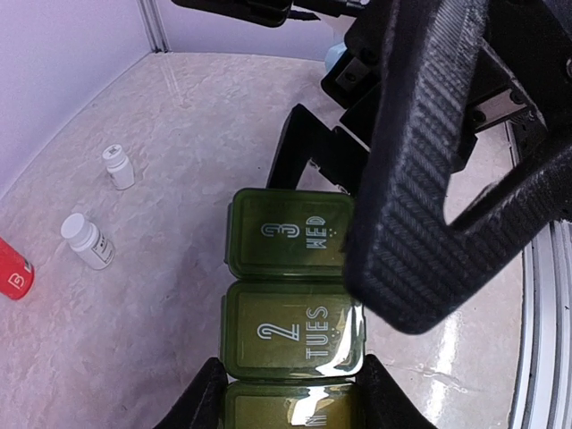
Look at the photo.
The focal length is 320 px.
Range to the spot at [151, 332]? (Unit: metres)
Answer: 0.243 m
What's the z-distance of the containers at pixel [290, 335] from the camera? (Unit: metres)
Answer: 0.082 m
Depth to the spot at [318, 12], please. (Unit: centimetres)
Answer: 10.4 cm
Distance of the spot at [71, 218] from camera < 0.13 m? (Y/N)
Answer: N
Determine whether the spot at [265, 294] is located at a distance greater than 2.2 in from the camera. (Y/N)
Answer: Y
